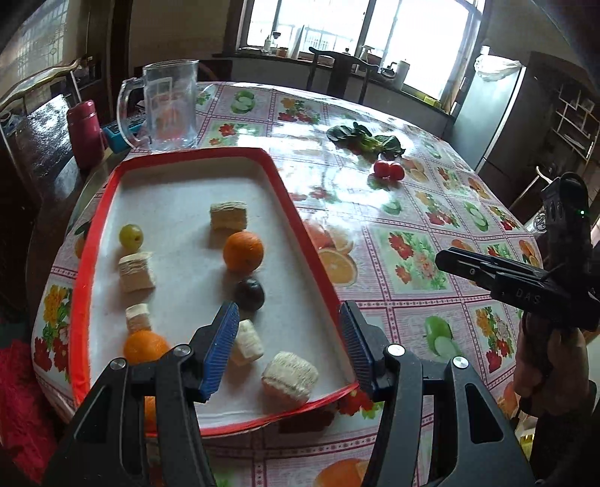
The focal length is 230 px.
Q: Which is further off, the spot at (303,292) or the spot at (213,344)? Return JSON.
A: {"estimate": "spot at (303,292)"}
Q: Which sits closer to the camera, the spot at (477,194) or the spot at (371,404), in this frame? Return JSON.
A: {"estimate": "spot at (371,404)"}
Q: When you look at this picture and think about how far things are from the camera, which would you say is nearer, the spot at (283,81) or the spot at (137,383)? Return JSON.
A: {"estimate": "spot at (137,383)"}
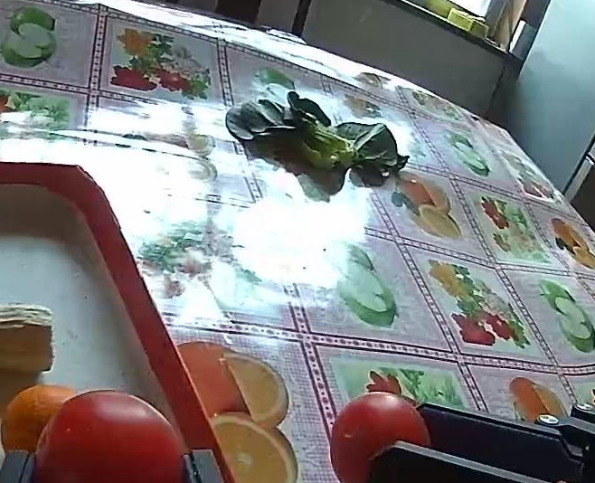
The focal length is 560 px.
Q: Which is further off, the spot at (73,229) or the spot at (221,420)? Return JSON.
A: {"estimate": "spot at (73,229)"}
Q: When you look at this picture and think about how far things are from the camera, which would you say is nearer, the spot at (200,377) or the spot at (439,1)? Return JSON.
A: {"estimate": "spot at (200,377)"}
